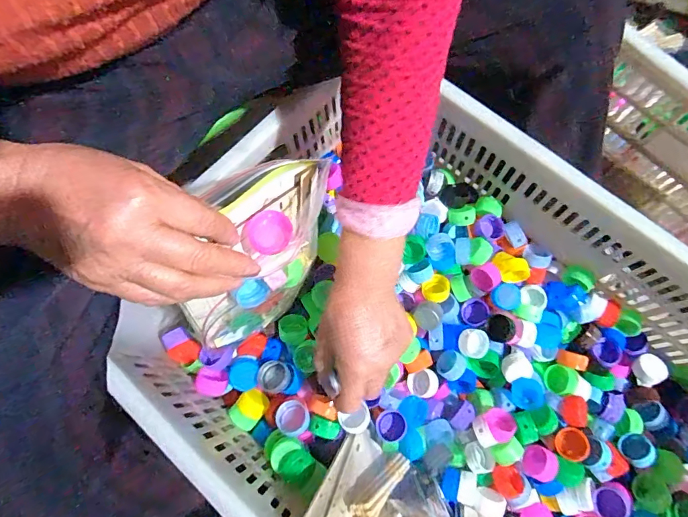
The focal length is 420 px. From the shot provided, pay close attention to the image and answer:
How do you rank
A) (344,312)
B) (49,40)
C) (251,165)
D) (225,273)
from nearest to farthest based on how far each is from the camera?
(49,40) < (225,273) < (344,312) < (251,165)

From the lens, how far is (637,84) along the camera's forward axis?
0.476 metres

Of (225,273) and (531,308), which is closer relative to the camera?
(225,273)

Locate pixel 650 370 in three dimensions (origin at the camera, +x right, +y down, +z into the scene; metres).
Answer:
(0.351, 0.127, 0.464)

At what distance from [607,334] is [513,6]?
374 millimetres

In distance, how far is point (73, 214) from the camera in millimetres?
236

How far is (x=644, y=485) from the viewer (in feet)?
1.390

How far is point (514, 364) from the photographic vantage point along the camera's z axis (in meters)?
0.468

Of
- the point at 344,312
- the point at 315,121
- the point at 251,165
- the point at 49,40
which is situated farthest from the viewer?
the point at 315,121

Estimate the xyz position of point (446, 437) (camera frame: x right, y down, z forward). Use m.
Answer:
(0.115, 0.197, 0.468)

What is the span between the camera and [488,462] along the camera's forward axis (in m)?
0.452

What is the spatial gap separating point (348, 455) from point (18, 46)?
0.394 m

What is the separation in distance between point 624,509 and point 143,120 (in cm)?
56.0

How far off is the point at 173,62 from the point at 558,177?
1.167 feet

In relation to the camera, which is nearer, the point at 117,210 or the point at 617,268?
the point at 117,210

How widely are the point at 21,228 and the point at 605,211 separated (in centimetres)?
45.4

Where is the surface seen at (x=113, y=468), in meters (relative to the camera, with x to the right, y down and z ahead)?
(-0.151, 0.139, 0.297)

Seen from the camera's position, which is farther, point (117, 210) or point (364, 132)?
point (364, 132)

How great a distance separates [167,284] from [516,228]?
15.29 inches

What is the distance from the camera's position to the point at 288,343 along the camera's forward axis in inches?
18.76

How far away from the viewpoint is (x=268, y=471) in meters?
0.405

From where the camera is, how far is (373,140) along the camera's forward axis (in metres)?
0.318

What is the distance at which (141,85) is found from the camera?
32.6 cm
